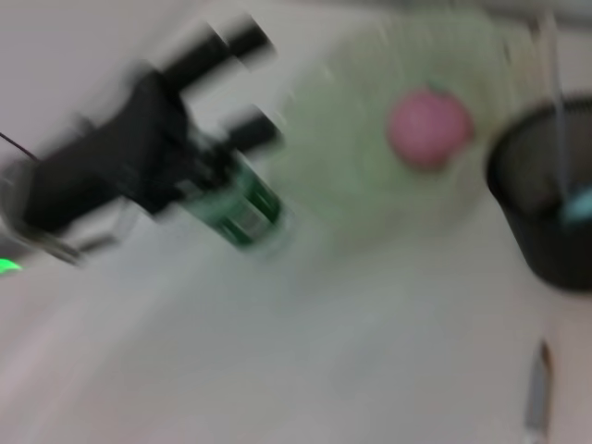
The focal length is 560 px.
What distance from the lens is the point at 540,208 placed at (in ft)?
1.131

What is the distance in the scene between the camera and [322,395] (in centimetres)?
39.4

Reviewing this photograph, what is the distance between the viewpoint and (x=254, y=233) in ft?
1.509

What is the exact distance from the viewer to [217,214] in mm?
431

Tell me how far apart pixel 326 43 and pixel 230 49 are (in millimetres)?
275

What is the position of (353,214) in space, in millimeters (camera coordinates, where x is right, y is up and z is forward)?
(42, 7, 461)

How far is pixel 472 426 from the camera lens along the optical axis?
1.103ft

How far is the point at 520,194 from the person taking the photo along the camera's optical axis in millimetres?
331

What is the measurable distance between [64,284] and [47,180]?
30.5 cm

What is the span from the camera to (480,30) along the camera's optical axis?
436 millimetres

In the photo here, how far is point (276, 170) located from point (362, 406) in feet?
0.656

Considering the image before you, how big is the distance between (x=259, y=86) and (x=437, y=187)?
0.887 ft

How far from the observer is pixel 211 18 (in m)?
0.758

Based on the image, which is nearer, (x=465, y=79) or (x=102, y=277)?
(x=465, y=79)

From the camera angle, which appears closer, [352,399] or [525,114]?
[525,114]

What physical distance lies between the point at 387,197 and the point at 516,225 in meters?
0.155

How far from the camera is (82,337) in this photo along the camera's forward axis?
548 millimetres

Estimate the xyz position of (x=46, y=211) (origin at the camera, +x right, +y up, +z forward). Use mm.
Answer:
(-152, 7, 336)

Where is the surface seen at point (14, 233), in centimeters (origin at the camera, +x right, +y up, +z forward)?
(-16.8, -0.6, 33.1)

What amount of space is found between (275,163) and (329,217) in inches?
2.57

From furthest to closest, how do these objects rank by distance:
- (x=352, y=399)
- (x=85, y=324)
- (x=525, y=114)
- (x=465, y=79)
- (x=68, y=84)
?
1. (x=68, y=84)
2. (x=85, y=324)
3. (x=465, y=79)
4. (x=352, y=399)
5. (x=525, y=114)

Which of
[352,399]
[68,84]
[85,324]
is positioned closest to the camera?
[352,399]

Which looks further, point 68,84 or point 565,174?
point 68,84
